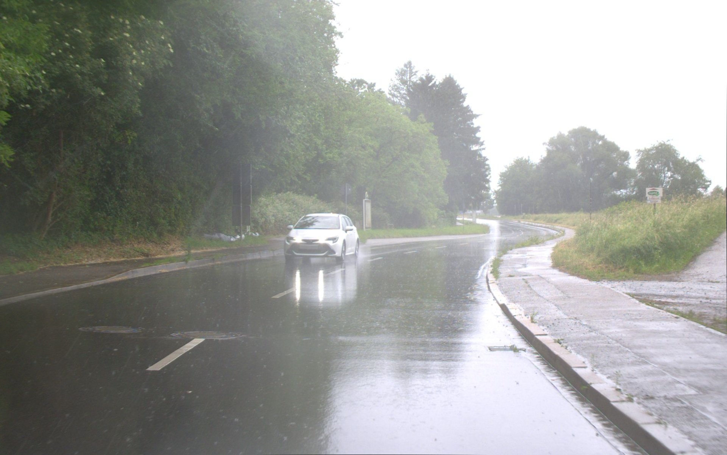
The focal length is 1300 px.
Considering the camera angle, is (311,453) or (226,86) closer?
(311,453)

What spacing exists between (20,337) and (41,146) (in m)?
5.71

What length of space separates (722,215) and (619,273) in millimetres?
7718

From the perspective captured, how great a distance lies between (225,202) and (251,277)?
298cm

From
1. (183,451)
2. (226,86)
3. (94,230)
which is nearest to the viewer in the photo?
(183,451)

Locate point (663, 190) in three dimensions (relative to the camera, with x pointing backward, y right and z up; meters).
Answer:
(-42.79, 9.99, 1.06)

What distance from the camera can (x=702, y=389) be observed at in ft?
33.4

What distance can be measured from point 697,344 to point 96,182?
71.3ft

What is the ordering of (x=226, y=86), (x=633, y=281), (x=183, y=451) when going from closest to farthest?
(x=183, y=451)
(x=633, y=281)
(x=226, y=86)

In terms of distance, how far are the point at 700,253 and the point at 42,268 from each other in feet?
47.4

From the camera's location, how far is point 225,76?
120ft

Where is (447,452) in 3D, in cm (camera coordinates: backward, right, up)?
(-832, 55, -146)

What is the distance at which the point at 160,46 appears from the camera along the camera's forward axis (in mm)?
29060

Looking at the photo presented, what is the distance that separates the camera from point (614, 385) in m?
10.6

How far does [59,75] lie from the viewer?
2668 cm

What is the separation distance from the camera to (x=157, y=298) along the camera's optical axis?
38019 millimetres

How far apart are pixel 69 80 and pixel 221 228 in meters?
20.0

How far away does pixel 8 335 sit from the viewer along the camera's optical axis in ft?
102

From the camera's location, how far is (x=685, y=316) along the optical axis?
1664 centimetres

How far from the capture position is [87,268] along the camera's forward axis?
2789cm

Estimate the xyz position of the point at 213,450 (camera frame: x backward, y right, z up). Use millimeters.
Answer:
(-8116, -923, -1411)

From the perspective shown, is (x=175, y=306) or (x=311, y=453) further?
(x=175, y=306)

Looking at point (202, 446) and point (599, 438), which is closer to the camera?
point (202, 446)
